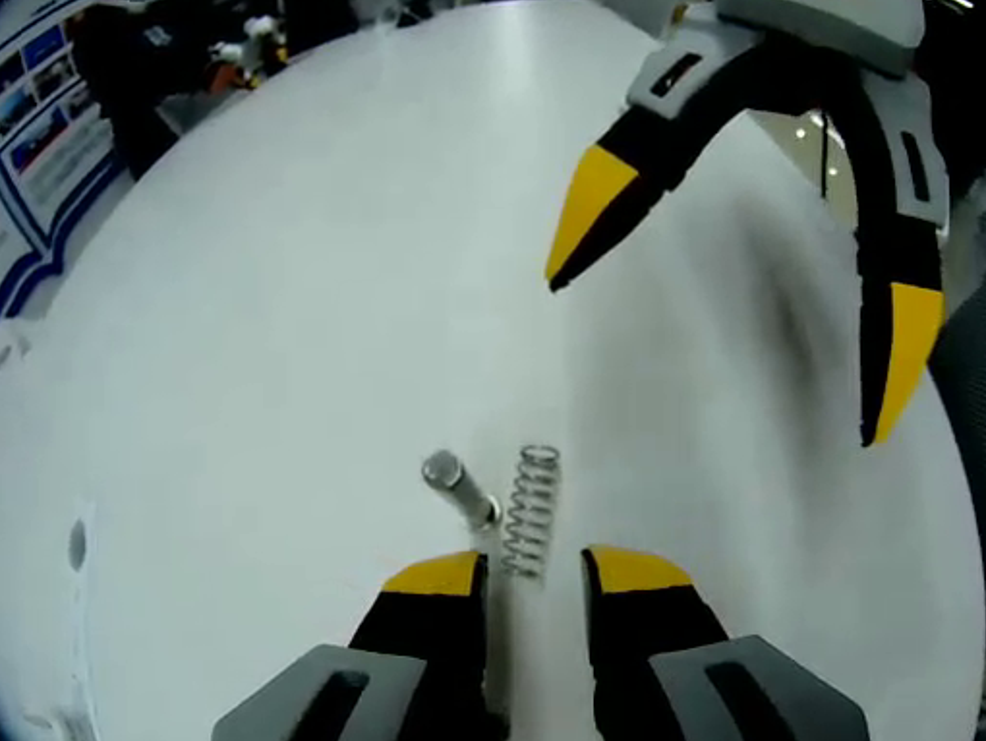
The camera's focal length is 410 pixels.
The metal pin or the spring, which one's closer?
=> The metal pin
Next, the distance between the metal pin at pixel (445,474) and the spring at pixel (536,490). Give it in mm. No need to be exact.
=> About 61 mm
What's the actual width across the spring? Give it in mm. No need to be exact.
=> About 18 mm
